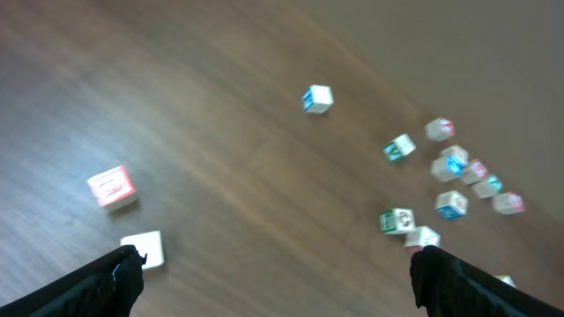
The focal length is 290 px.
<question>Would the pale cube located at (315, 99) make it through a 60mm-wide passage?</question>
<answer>Yes.</answer>
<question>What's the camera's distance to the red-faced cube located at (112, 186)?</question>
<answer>~260mm.</answer>
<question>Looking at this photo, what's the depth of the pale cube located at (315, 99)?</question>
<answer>~407mm.</answer>
